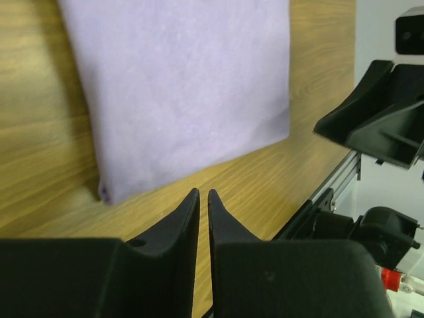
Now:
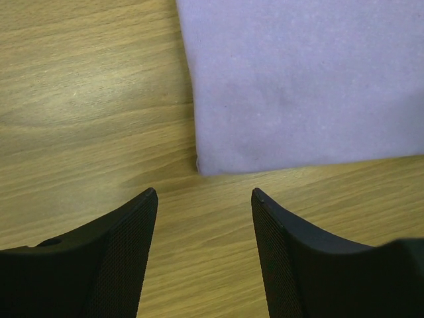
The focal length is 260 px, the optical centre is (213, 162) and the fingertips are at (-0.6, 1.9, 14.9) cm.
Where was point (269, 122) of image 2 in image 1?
[170, 135]
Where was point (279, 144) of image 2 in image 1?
[182, 155]
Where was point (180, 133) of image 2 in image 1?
[65, 156]
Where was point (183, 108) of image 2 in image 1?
[66, 123]
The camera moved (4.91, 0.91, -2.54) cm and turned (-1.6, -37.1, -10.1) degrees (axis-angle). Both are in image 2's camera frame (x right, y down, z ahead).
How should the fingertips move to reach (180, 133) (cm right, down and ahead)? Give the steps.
Match in image 1: (65, 156)
Lens distortion: small
Corrected for the turn = (65, 156) rotated by (1.6, 37.1, 10.1) degrees = (250, 141)
Disparity in x = 250 - 180 = 70 px
Pixels from centre = 250 - 213 = 37 px
Depth = (focal length · move right - pixels from centre · move ahead) / disparity = (260 · 4.91 - 37 · (-2.54)) / 70 = (1276.6 - (-93.98)) / 70 = 1370.58 / 70 = 19.6 cm
Right of the camera = (x - centre x) · depth / focal length = (180 - 213) · 19.6 / 260 = -2.5 cm
Down from the camera = (y - centre y) · depth / focal length = (133 - 162) · 19.6 / 260 = -2.2 cm
From the fingertips = (right, down, depth) - fingertips = (-2.5, -2.2, 19.6) - (-0.6, 1.9, 14.9) = (-1.9, -4.1, 4.7) cm
If I closed now, would that point be between the fingertips? no
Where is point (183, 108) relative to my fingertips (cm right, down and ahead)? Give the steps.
Match in image 1: (66, 123)
Lens distortion: small
Corrected for the turn = (66, 123) rotated by (1.6, 37.1, 10.1) degrees = (255, 112)
Disparity in x = 255 - 183 = 72 px
Pixels from centre = 255 - 213 = 42 px
Depth = (focal length · move right - pixels from centre · move ahead) / disparity = (260 · 4.91 - 42 · (-2.54)) / 72 = (1276.6 - (-106.68)) / 72 = 1383.28 / 72 = 19.2 cm
Right of the camera = (x - centre x) · depth / focal length = (183 - 213) · 19.2 / 260 = -2.2 cm
Down from the camera = (y - centre y) · depth / focal length = (108 - 162) · 19.2 / 260 = -4.0 cm
From the fingertips = (right, down, depth) - fingertips = (-2.2, -4.0, 19.2) - (-0.6, 1.9, 14.9) = (-1.6, -5.9, 4.3) cm
If I closed now, would that point be between the fingertips? no
